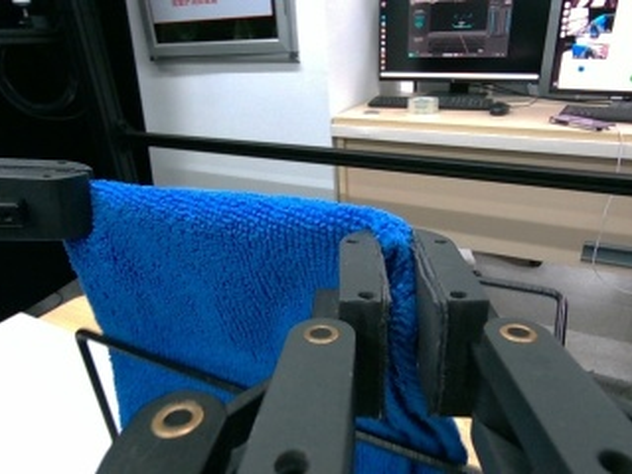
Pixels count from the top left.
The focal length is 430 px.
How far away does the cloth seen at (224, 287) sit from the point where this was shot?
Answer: 15.3 centimetres.
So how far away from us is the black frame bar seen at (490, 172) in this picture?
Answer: 93.7 centimetres.
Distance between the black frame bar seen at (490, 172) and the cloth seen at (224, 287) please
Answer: 90.7 centimetres.
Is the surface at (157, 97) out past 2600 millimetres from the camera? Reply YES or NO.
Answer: NO.
